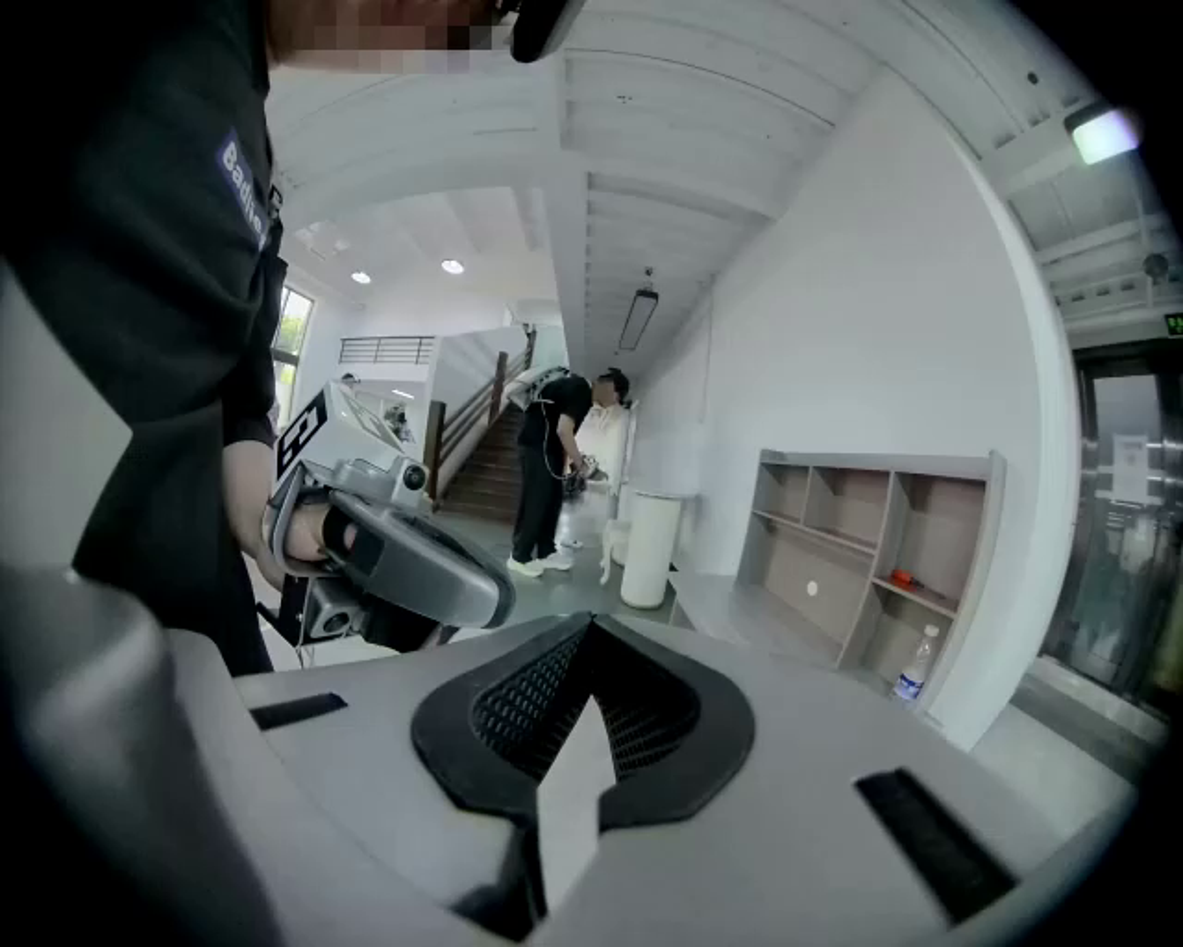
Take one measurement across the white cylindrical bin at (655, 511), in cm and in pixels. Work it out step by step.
Real size ~ 26.8 cm
Edge pixels: (628, 547), (672, 552)
Size in pixels = sqrt((672 - 628)**2 + (552 - 547)**2) = 44 px
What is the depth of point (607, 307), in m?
2.721
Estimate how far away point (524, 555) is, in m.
1.909
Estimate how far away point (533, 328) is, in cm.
520.1
